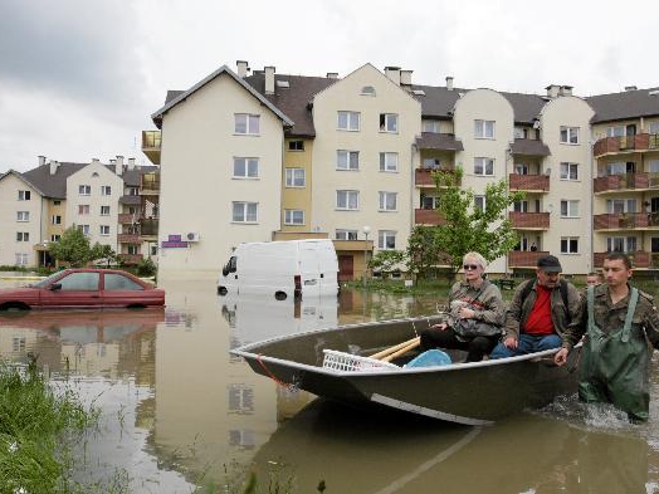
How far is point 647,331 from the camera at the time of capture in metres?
6.37

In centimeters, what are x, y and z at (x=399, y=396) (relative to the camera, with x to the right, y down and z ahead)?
(61, 130, 569)

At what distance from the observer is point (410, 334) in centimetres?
1001

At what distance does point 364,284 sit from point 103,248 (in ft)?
130

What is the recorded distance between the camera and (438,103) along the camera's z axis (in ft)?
150

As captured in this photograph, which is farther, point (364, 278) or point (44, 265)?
point (44, 265)

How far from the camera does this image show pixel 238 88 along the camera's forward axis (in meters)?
38.5

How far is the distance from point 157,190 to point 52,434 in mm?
38778

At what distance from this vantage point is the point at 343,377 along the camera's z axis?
5.39 metres

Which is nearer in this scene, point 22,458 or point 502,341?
point 22,458

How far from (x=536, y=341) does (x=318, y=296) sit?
53.5 feet

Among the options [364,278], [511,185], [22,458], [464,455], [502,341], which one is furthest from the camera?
[511,185]

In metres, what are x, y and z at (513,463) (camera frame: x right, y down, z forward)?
(1.59, 1.87, 5.63)

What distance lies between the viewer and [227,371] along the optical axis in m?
9.22

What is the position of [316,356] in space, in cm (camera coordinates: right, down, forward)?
(-16, 135, 809)

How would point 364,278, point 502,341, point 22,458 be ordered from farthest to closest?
point 364,278, point 502,341, point 22,458

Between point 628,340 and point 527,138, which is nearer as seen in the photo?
point 628,340

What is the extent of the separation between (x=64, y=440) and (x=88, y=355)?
4.79 metres

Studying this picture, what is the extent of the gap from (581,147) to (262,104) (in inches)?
869

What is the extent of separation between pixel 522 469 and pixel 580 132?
4319 cm

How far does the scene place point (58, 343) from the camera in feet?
37.2

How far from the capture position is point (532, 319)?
731 cm

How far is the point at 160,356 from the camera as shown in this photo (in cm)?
1046
